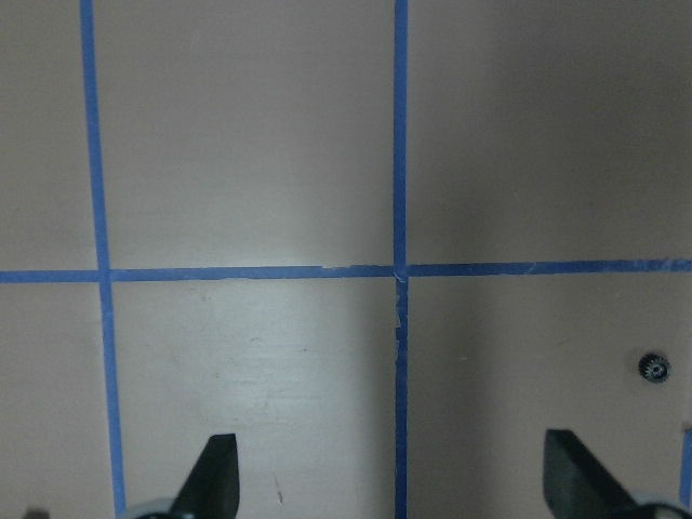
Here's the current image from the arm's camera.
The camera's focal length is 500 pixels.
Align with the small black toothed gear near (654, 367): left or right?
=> right
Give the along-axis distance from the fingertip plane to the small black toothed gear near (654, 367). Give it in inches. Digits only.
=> 9.6
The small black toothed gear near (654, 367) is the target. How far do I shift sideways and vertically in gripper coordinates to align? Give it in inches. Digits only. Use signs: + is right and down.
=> [9.2, 2.2]
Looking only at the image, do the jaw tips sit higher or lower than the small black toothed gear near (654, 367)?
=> lower
